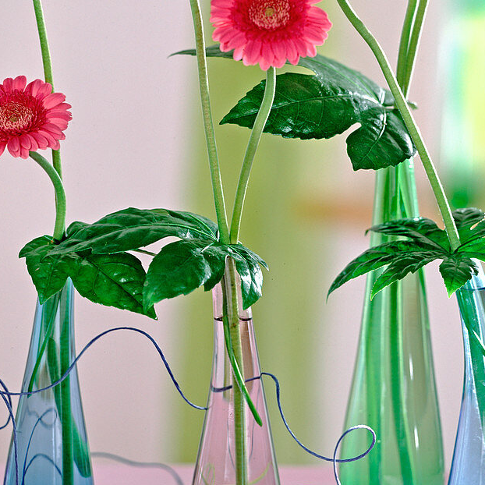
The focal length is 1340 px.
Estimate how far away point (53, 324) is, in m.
0.989
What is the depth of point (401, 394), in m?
1.035
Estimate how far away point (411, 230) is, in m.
0.996
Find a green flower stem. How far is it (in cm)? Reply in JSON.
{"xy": [203, 71], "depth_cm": 95.6}
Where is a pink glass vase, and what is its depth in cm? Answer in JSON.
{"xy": [236, 458], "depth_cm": 95.7}
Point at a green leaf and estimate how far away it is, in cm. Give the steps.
Position in the image: (331, 112)
Edges: (250, 90), (408, 134)
Size in the image = sqrt((408 - 250)^2 + (134 - 90)^2) = 164 px
True size: about 11.9 cm
Depth = focal length * true size / size in the image = 1340 * 11.9 / 164 = 97.2 cm
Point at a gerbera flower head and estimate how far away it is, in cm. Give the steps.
Position in the image: (269, 14)
Edges: (211, 9), (329, 21)
Size in the image = sqrt((329 - 211)^2 + (21 - 9)^2) = 119 px
True size: about 7.8 cm
Depth = focal length * true size / size in the image = 1340 * 7.8 / 119 = 87.8 cm
